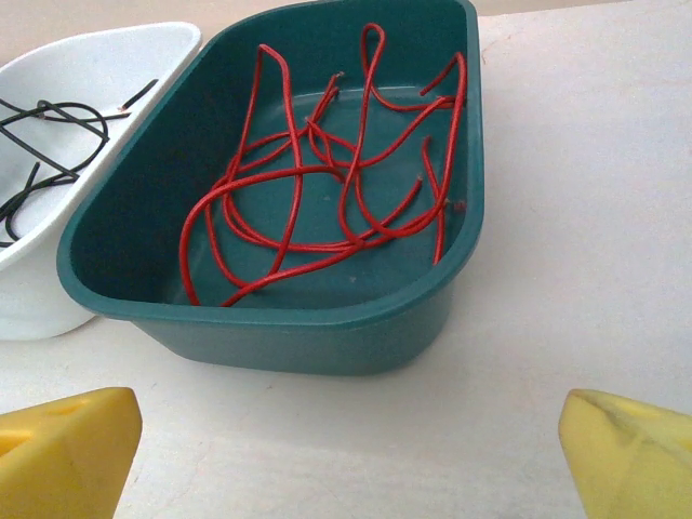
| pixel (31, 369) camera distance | 21.2 cm |
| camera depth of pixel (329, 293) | 20.4 cm |
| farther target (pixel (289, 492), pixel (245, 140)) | pixel (245, 140) |
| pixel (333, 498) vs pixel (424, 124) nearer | pixel (333, 498) |
